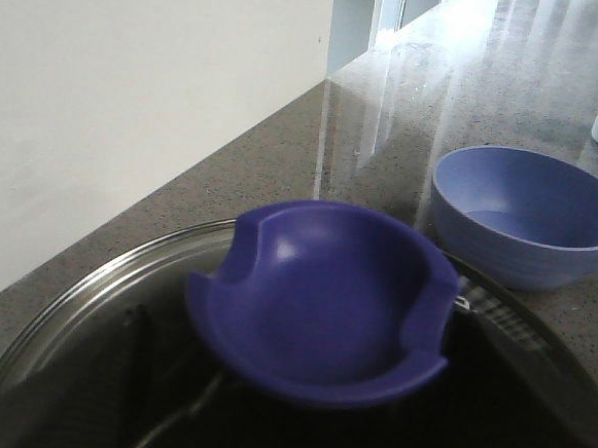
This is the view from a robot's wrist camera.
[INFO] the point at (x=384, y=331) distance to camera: 11.6 cm
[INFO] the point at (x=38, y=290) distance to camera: 35.7 cm
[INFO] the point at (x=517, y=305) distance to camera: 16.5 cm
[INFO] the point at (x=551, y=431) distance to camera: 7.4 cm
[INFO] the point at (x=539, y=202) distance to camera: 45.3 cm
